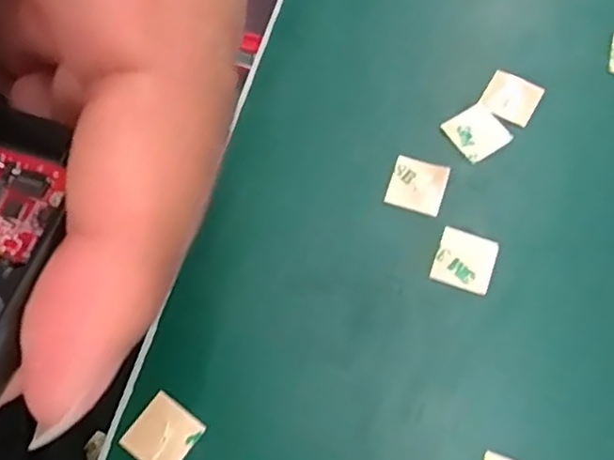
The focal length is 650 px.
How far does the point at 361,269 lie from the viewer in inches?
6.88

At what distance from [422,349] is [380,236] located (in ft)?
0.11

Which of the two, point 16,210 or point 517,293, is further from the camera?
point 517,293

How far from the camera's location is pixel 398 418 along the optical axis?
157mm

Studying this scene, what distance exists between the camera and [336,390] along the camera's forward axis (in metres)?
0.16

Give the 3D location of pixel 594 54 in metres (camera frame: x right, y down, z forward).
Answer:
(0.088, -0.054, 0.200)

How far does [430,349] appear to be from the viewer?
164 millimetres

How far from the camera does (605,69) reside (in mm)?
197

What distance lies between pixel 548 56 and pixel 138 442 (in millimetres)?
161

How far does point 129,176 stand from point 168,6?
0.02 meters

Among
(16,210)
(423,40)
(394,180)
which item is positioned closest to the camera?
(16,210)

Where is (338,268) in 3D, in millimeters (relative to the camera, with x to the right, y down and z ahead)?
(8, 10, 175)

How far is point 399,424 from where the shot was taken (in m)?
0.16

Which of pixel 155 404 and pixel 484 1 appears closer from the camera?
pixel 155 404

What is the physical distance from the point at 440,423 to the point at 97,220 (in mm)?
110

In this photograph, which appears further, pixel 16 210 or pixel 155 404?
pixel 155 404

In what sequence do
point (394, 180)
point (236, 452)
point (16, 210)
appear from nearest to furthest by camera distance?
point (16, 210)
point (236, 452)
point (394, 180)

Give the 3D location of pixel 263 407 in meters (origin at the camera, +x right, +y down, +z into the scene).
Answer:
(-0.011, 0.044, 0.160)

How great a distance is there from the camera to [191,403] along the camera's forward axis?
16.2 centimetres

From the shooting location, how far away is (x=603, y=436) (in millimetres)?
156

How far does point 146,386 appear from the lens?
16.4 cm

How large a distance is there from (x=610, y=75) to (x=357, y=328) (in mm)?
110
